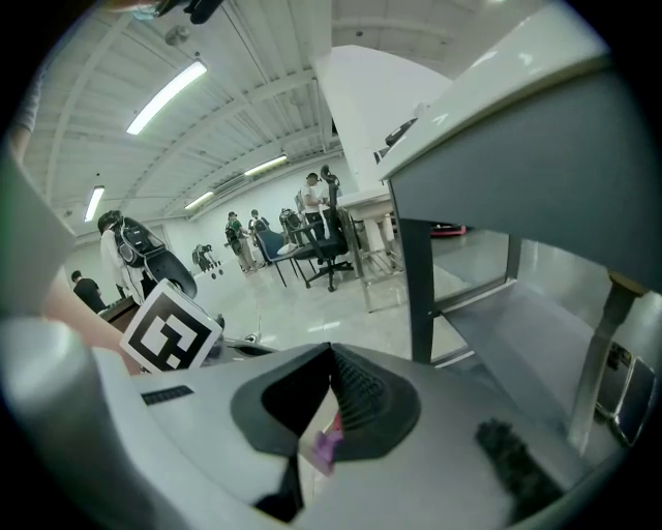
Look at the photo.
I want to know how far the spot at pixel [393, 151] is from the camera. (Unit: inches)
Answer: 7.2 inches.
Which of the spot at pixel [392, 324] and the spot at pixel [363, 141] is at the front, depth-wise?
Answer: the spot at pixel [392, 324]
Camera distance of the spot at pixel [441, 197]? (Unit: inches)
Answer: About 5.4 inches from the camera.
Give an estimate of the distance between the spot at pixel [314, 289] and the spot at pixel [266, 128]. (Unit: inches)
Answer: Approximately 125.0 inches.
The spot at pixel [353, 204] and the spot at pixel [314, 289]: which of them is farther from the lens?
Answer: The spot at pixel [314, 289] is further.
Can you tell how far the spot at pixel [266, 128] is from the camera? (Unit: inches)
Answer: The camera is 89.7 inches from the spot at pixel [266, 128].
